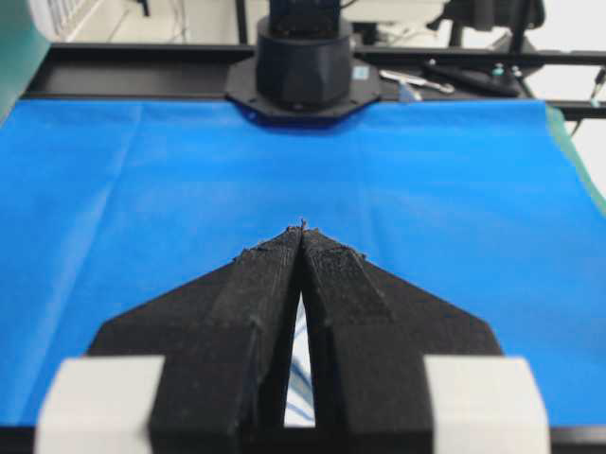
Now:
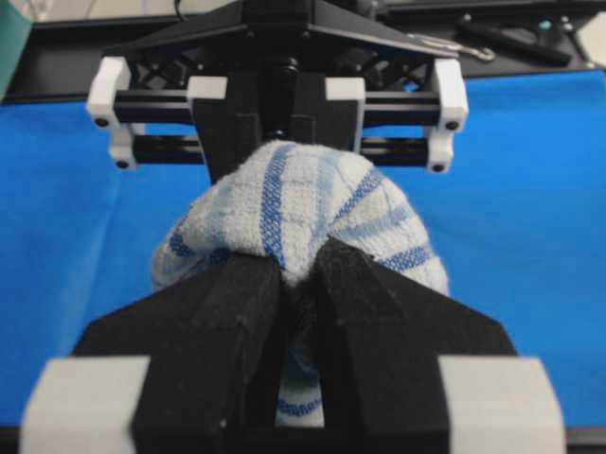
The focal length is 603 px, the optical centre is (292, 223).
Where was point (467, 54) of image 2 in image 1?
[431, 87]
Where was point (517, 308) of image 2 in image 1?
[462, 260]
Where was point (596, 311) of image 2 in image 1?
[528, 265]
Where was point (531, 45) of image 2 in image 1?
[486, 84]
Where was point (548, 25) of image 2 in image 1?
[501, 71]
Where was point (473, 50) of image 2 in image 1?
[436, 84]
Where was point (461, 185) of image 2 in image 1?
[420, 176]
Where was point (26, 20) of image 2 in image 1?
[47, 40]
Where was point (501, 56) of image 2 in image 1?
[460, 91]
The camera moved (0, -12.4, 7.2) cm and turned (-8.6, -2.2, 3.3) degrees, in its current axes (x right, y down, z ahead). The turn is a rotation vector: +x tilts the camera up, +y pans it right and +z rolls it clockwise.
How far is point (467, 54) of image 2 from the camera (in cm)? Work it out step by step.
In image 1: (431, 87)
Lens distortion: small
Without the rotation = (431, 87) rotated by (8.6, 2.2, -3.3) degrees = (452, -23)
Parallax in y = -23 - 54 = -77 px
Pixels from centre = -23 - 223 = -246 px
Depth = (focal length · move down - pixels from centre · move ahead) / parallax = (603 · (-12.4) - (-246) · 7.2) / (-77) = (-7477.2 - (-1771.2)) / (-77) = -5706 / (-77) = 74.1 cm
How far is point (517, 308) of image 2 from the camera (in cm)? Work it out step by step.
In image 1: (462, 260)
Lens distortion: small
Without the rotation = (462, 260) rotated by (8.6, 2.2, -3.3) degrees = (487, 159)
Parallax in y = 159 - 308 = -149 px
Pixels from centre = 159 - 223 = -64 px
Depth = (focal length · move down - pixels from centre · move ahead) / parallax = (603 · (-12.4) - (-64) · 7.2) / (-149) = (-7477.2 - (-460.8)) / (-149) = -7016.4 / (-149) = 47.1 cm
